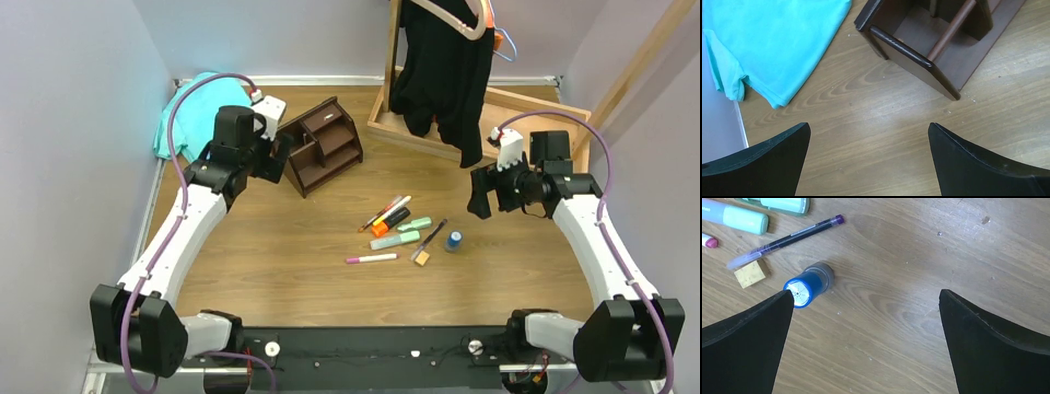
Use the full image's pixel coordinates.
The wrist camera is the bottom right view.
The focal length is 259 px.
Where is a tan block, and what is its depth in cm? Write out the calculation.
Location: (752, 272)
Edge pixels: (737, 280), (766, 266)
Apparent size = √((766 - 737)² + (280 - 266)²) = 32 px
True size ≈ 3.6 cm
Depth = focal length · true size / apparent size = 259 · 3.6 / 32 = 29.1 cm
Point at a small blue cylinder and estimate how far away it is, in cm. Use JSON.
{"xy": [806, 284], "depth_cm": 22.4}
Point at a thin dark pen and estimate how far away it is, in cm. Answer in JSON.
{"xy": [788, 240], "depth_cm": 27.7}
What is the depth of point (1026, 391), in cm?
6.4
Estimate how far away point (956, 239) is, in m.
0.262
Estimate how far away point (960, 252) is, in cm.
26.4
